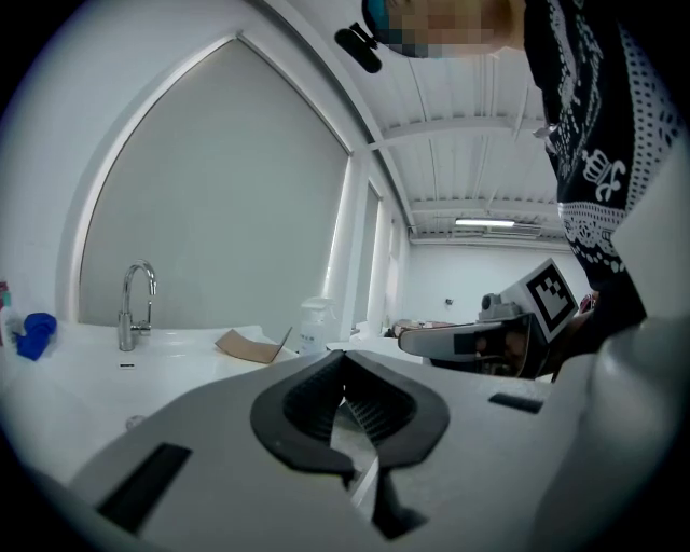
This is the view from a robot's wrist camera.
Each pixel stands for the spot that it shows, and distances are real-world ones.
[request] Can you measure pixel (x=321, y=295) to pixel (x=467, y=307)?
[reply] Approx. 3.76 meters.
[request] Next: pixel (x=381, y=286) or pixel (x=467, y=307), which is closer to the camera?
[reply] Pixel (x=381, y=286).
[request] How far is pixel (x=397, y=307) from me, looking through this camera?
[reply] Approx. 3.19 meters.
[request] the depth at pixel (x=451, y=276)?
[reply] Approx. 3.56 meters.
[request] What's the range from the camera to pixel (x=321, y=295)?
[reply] Approx. 1.44 meters.
